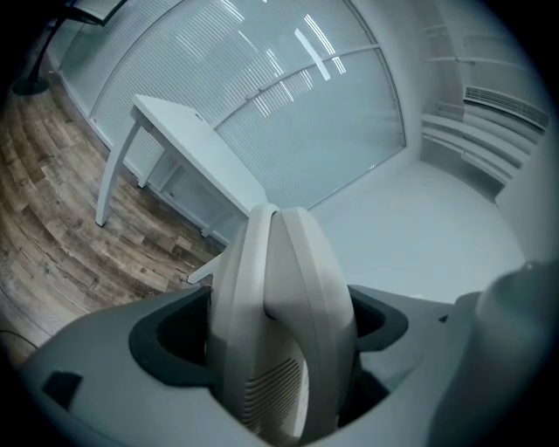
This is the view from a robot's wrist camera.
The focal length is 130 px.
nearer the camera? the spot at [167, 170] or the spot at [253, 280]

the spot at [253, 280]

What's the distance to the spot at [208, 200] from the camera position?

1.111m

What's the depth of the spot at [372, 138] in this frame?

0.966m

